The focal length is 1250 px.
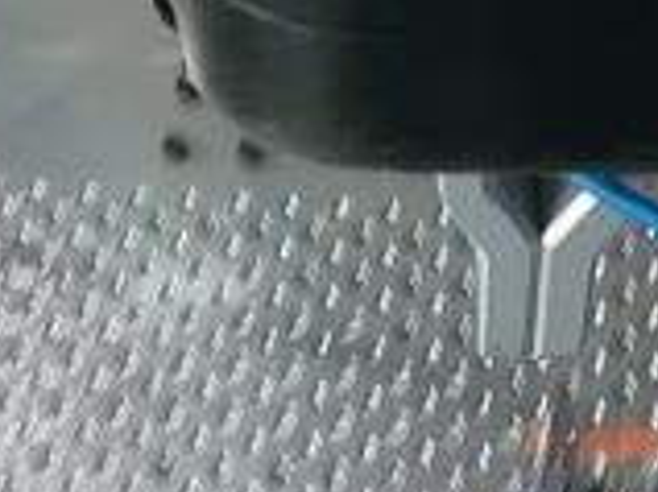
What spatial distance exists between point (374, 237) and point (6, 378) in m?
0.14

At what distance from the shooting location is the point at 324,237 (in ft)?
1.59

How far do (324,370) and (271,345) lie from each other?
0.073 ft

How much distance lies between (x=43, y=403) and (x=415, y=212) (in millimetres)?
154

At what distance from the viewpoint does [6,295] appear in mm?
484

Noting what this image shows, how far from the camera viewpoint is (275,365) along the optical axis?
0.46 metres

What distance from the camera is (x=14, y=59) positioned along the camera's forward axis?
539mm

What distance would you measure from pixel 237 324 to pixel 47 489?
0.286 ft

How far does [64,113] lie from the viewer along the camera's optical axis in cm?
52.4

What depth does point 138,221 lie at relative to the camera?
0.49 metres

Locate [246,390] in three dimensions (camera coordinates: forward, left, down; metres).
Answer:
(0.456, 0.030, 0.052)

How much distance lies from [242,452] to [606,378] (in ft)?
0.43

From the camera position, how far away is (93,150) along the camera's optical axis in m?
0.51

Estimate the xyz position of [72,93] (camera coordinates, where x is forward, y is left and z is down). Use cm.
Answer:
(52.8, 10.5, -6.3)

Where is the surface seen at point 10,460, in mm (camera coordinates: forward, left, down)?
(451, 111, 75)

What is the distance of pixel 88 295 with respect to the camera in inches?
18.94

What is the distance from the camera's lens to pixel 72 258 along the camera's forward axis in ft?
1.61
